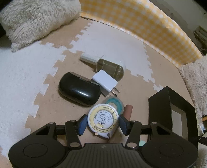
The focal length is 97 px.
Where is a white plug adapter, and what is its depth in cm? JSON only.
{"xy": [105, 82], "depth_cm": 19.3}
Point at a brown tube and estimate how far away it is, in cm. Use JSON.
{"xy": [128, 111], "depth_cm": 19.1}
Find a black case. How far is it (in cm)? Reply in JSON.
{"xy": [79, 90], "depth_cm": 16.2}
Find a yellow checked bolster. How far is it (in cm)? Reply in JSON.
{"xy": [142, 25], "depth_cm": 35.8}
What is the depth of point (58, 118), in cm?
15.2
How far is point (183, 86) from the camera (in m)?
0.43
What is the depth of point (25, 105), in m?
0.14
